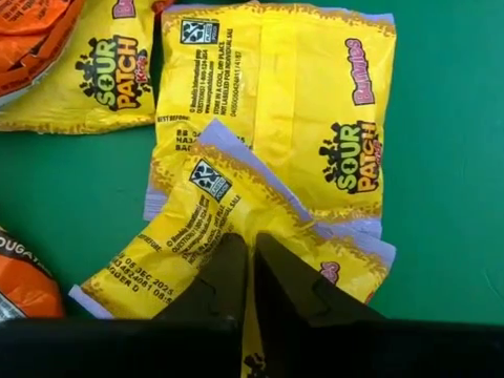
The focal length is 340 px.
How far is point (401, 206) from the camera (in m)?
0.11
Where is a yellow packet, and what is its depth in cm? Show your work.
Pixel: (278, 67)
Opposite edges: (157, 106), (383, 124)
Size in the image = √((383 − 157)² + (124 − 106)²) = 227 px
Physical size ≈ 7.3 cm
Distance from the camera = focal length × physical size / size in the image = 340 × 7.3 / 227 = 10.9 cm
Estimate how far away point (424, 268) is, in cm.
11.0
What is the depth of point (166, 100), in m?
0.11
